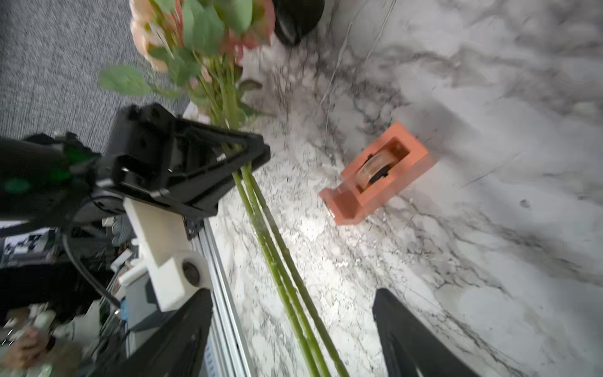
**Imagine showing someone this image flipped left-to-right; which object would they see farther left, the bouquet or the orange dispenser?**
The orange dispenser.

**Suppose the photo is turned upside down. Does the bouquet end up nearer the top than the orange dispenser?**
No.

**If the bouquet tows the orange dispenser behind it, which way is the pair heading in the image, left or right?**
Left.

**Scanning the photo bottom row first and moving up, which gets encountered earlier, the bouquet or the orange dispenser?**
The orange dispenser.

